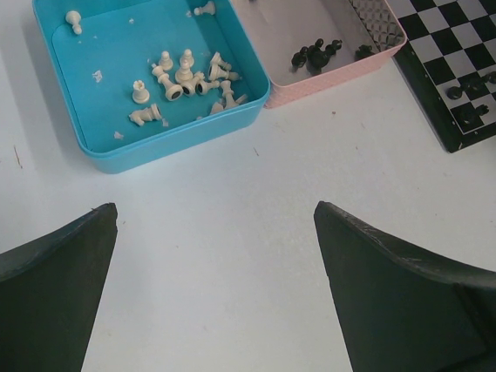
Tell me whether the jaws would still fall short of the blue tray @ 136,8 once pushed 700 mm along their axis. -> nope
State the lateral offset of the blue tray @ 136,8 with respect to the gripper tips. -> Roughly 93 mm to the left.
